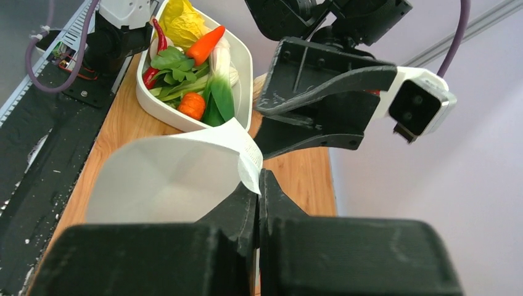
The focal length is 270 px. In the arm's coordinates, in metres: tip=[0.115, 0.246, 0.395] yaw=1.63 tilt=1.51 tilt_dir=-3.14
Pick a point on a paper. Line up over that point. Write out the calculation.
Paper: at (168, 177)
Spot straight below the gripper: (85, 270)
Offset right in the image ~ -0.035 m (as if seen from straight overhead; perspective puts the point's pixel right of the landing spot)
Offset up in the image ~ 0.000 m
Image right, in the arm's axes = (cos(yaw), sin(yaw)) = (cos(1.63), sin(1.63)) = (-0.059, 0.998)
Image up, in the arm's axes = (-sin(yaw), cos(yaw)) = (-0.998, -0.059)
Move = offset right * image right + offset up * image up = -0.035 * (-0.059, 0.998) + 0.000 * (-0.998, -0.059) = (0.002, -0.035) m
New position = tip + move = (0.115, 0.246) + (0.002, -0.035) = (0.117, 0.211) m
Length of the move = sqrt(0.002**2 + (-0.035)**2) = 0.035 m
Lined up before moving (within 0.02 m)? 0.035 >= 0.02, so no
